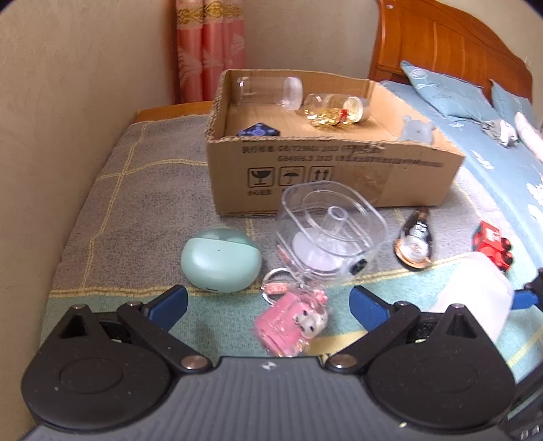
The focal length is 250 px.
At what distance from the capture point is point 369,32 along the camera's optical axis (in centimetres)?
102.4

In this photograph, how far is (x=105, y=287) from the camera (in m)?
0.171

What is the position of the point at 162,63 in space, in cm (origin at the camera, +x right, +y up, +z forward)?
(-27.2, 42.3, 50.8)

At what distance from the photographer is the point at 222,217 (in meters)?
0.224

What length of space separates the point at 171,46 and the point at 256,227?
670 mm

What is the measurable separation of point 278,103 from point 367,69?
1.263 meters

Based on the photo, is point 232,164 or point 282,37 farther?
point 282,37

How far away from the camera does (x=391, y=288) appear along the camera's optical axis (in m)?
0.185

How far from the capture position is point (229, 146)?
17.0 centimetres

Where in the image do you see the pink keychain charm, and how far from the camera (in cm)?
(291, 322), 14.3 cm

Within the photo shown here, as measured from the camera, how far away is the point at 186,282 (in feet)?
0.597

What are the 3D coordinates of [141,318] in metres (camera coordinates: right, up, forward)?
(-0.049, -0.035, 0.085)

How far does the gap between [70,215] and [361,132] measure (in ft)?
1.268

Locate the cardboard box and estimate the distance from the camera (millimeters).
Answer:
(339, 176), 204 millimeters

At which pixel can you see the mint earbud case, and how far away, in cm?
(221, 261), 17.3 cm

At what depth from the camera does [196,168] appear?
0.876ft

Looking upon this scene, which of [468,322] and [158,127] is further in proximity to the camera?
[158,127]

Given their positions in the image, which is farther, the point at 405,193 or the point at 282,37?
the point at 282,37

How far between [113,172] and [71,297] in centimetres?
16.5

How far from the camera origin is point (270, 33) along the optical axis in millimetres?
1033
